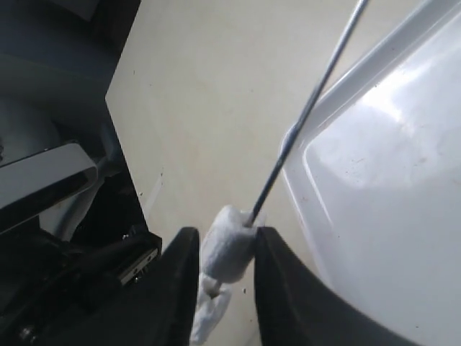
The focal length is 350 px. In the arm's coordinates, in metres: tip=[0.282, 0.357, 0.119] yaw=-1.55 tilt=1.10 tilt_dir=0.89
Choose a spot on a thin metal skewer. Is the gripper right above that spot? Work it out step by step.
Thin metal skewer: pixel (354, 21)
Going straight down, the gripper lands at: (227, 252)
Error right in the picture ~ -0.034 m, after correcting for the viewing angle (in raw pixels, the point is right of the landing spot)
Error up in the picture ~ 0.165 m
Picture right, in the arm's axes = (cos(yaw), sin(yaw)) = (cos(-1.55), sin(-1.55)) = (0.021, -1.000)
Picture up, in the arm's axes = (-sin(yaw), cos(yaw)) = (1.000, 0.021)
Move = error right * picture right + error up * picture up = -0.034 * (0.021, -1.000) + 0.165 * (1.000, 0.021) = (0.164, 0.037) m
New position = tip + move = (0.282, 0.357) + (0.164, 0.037) = (0.446, 0.394) m
Distance to move = sqrt(0.164**2 + 0.037**2) = 0.168 m
Lined up (within 0.02 m)? 0.168 >= 0.02, so no
